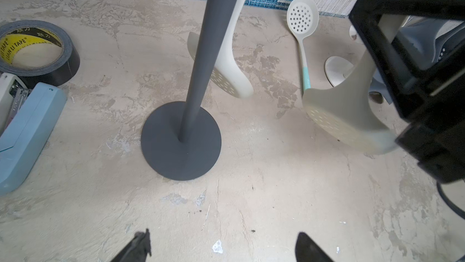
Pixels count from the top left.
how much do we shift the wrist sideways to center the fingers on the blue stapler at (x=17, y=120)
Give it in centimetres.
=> 26.0 left
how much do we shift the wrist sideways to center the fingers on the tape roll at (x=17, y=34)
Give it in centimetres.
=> 31.8 left
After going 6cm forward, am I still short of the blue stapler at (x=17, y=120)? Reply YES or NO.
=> YES
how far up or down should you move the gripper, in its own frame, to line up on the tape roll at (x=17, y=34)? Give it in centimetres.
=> 8.9 up
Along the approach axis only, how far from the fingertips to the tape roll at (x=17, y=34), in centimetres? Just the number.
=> 25.9
